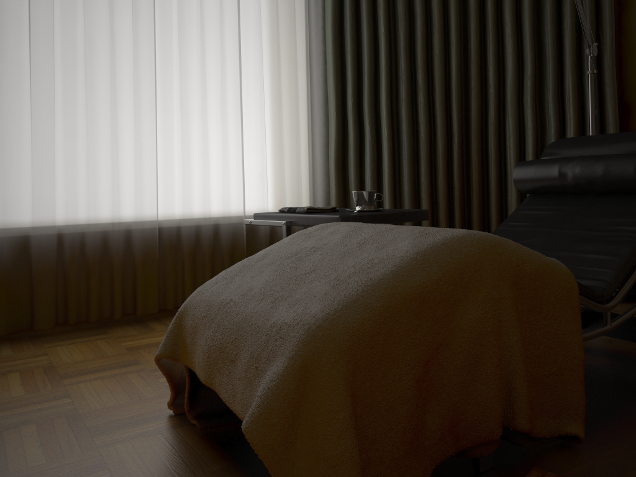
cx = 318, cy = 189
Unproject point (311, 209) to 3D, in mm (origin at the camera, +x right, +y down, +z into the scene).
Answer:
(-25, 80, 2135)

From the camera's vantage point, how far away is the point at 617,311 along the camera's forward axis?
8.47 feet

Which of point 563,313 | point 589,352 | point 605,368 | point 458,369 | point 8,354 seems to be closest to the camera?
point 458,369

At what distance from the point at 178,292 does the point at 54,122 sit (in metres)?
0.99

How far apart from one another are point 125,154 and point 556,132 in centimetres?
217

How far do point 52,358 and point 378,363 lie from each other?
1.56 m

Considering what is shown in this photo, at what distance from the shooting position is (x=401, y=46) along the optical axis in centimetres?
300

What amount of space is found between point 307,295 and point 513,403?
19.8 inches

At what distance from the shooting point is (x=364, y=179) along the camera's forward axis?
3125 mm

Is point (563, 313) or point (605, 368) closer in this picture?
point (563, 313)

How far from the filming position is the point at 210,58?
2.83m

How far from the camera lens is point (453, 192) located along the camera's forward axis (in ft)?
9.85

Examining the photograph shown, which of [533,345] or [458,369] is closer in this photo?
[458,369]

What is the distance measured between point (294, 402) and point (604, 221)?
52.1 inches

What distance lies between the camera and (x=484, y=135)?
306 centimetres

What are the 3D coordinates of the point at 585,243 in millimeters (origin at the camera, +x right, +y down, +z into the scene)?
(844, 173, 1732)

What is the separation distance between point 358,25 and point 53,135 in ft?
5.63

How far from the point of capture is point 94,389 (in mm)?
1730

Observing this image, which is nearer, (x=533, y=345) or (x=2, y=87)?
(x=533, y=345)

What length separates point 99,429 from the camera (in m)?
1.43

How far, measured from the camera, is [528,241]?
6.23 feet

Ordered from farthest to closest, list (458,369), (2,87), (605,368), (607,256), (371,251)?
1. (2,87)
2. (605,368)
3. (607,256)
4. (371,251)
5. (458,369)

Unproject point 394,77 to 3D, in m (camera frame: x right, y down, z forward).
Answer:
(0.43, -0.62, 3.08)
